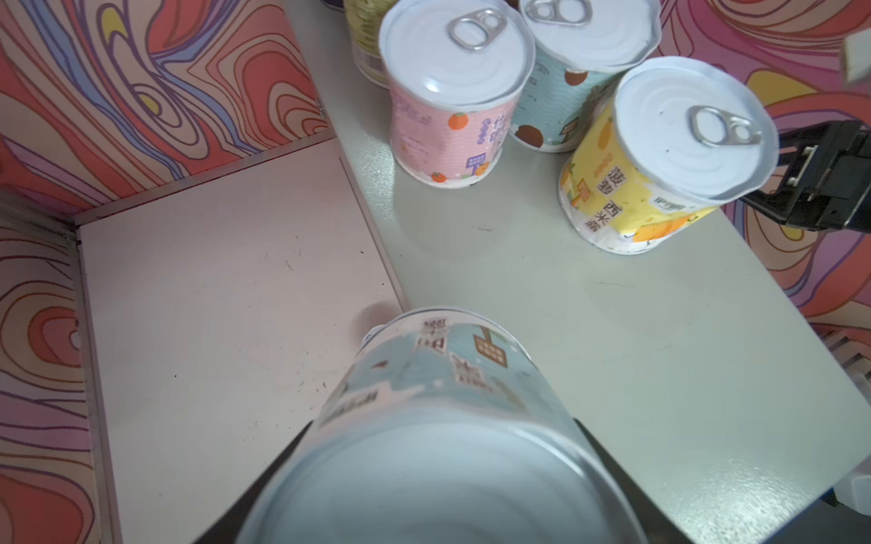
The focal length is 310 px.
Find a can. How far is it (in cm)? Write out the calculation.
Position in the image: (457, 50)
Edge pixels: (390, 94), (519, 94)
Span in the image = 519 − 390 = 129 px
True span ≈ 6.0 cm
Distance = focal length × true span / span in the image = 310 × 6.0 / 129 = 14.4 cm
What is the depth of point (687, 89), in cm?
14.8
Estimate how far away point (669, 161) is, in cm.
13.6
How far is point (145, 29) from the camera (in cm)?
39.3
